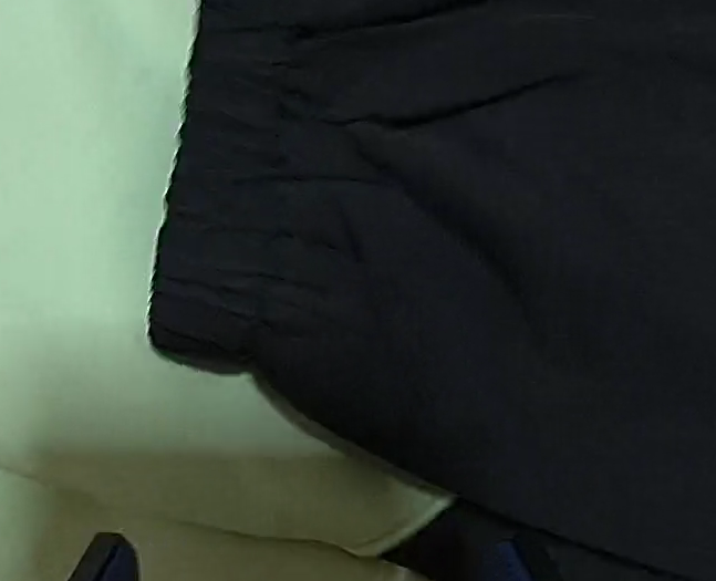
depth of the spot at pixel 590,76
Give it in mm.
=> Roughly 158 millimeters
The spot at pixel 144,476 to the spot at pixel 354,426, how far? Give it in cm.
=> Roughly 4.8 centimeters
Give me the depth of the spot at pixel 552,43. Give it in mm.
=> Roughly 157 millimeters
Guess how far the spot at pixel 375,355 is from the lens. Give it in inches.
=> Roughly 5.7 inches
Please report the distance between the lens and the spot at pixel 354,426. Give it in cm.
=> Roughly 14.3 centimeters
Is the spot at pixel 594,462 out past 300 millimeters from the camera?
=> No
